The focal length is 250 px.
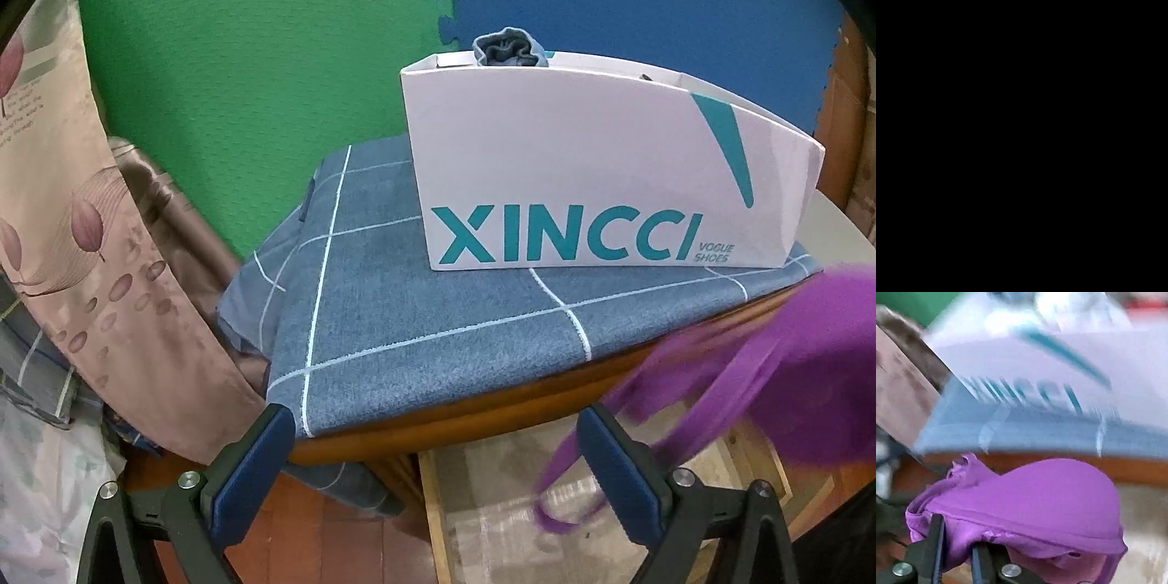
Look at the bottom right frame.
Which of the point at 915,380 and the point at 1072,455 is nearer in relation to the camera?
the point at 1072,455

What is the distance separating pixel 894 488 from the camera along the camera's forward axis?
3.644ft

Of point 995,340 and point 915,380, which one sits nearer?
point 995,340

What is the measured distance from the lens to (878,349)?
2.090 feet

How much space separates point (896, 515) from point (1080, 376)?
0.667 feet

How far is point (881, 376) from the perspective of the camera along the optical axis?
0.68 m

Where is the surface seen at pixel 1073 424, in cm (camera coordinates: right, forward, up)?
(5.3, 24.6, 1.4)

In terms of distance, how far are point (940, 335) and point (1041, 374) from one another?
148 mm

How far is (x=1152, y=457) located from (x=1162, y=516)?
230mm

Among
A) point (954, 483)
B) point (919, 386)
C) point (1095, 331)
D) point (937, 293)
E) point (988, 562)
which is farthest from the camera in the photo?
point (919, 386)

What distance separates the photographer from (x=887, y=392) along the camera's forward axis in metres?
0.71

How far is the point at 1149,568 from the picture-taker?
317 millimetres

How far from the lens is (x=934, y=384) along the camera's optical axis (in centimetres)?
80.0

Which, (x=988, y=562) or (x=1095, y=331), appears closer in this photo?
(x=988, y=562)

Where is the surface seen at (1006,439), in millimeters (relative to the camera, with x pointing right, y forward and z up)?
(-17, 265, -2)

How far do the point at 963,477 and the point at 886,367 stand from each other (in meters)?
0.72

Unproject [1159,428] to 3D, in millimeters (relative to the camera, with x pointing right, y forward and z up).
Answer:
(125, 195, 11)

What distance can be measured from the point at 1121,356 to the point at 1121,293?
6.54 inches

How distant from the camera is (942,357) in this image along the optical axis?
0.28 meters

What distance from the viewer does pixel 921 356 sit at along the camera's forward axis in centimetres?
80.4

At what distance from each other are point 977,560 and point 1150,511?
1.251 feet

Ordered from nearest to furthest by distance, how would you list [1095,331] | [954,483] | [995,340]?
[954,483]
[1095,331]
[995,340]

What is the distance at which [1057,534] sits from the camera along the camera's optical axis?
9.6 cm
